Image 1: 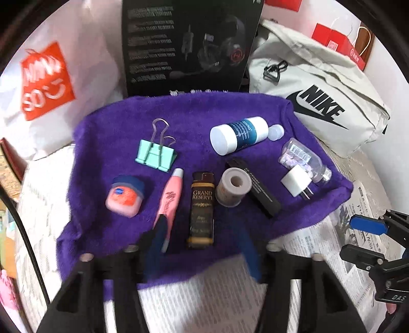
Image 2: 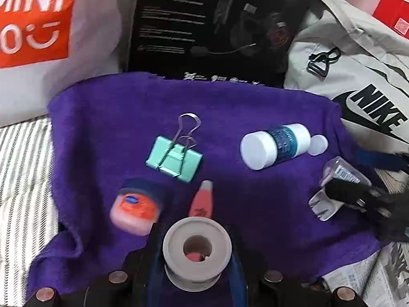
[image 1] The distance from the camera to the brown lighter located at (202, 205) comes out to 14 cm.
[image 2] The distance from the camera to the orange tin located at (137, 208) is 16 cm.
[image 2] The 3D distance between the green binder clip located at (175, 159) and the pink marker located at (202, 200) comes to 4 cm.
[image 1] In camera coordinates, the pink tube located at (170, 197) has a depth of 14 cm.
